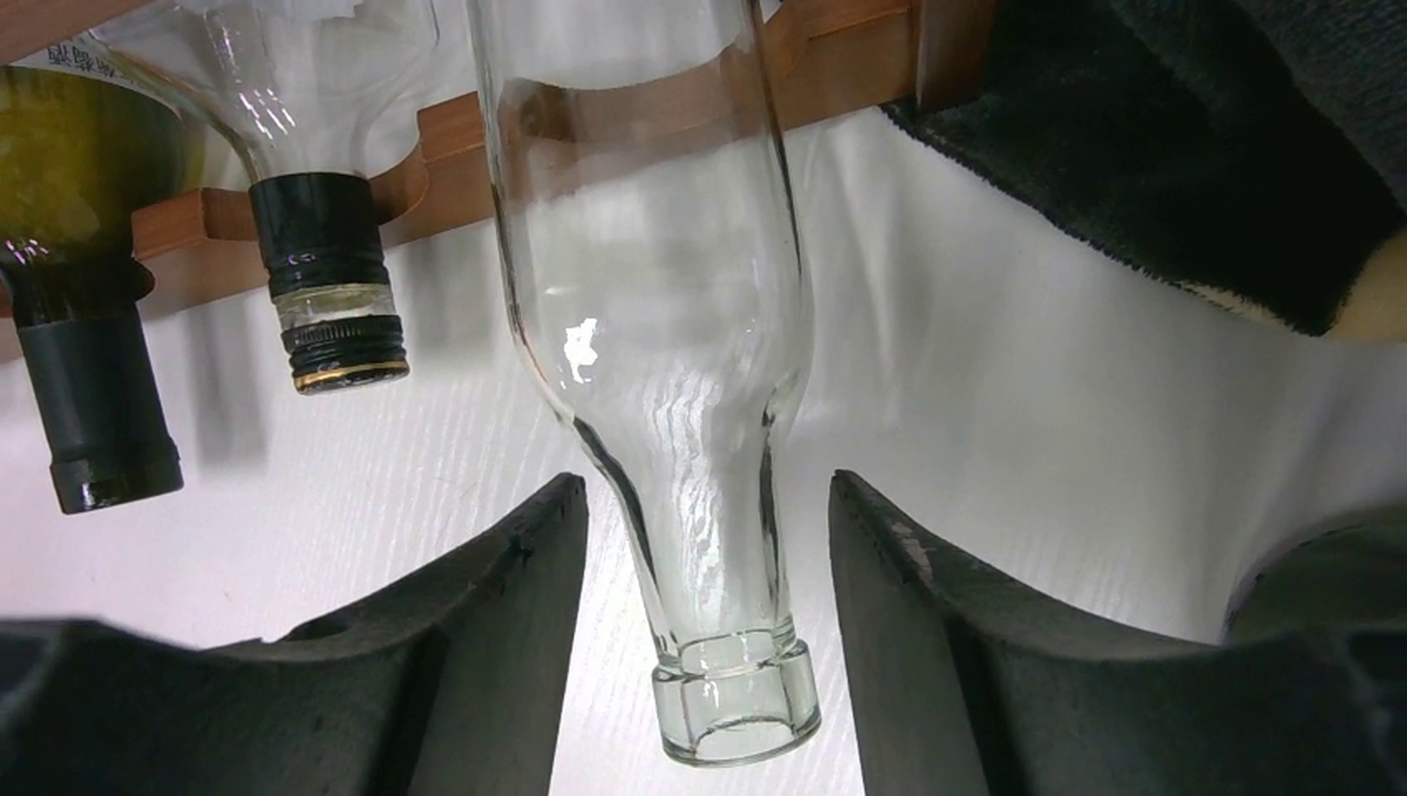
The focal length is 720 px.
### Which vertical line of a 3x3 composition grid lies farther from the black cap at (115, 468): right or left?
Right

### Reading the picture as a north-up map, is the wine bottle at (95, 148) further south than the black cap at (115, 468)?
No

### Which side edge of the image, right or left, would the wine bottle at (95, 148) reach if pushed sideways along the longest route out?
Right

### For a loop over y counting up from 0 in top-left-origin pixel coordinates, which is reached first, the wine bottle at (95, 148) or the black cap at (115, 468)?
The wine bottle

